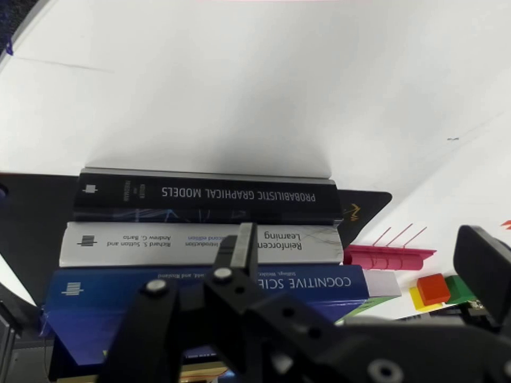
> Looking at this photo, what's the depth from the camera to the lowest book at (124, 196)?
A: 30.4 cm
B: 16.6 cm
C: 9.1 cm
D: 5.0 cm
A: 30.4 cm
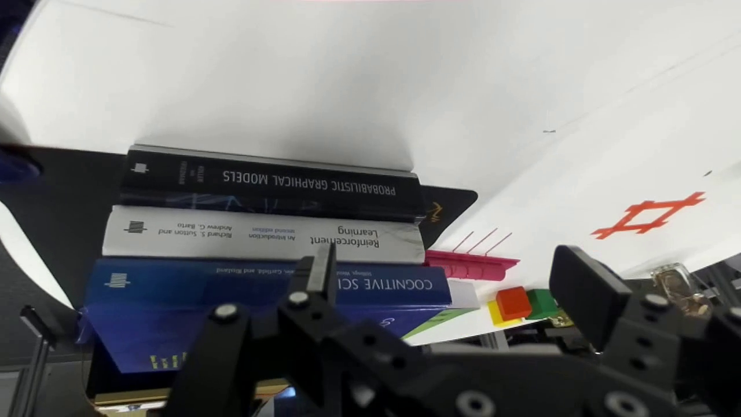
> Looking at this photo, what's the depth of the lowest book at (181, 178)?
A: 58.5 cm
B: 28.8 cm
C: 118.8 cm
B: 28.8 cm
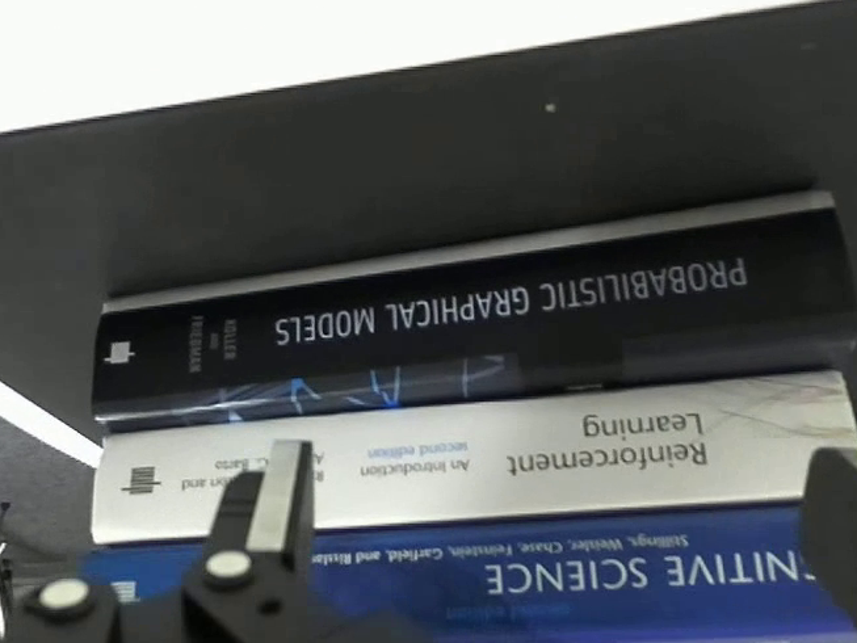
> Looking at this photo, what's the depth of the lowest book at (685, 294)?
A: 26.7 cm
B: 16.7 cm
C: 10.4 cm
A: 26.7 cm
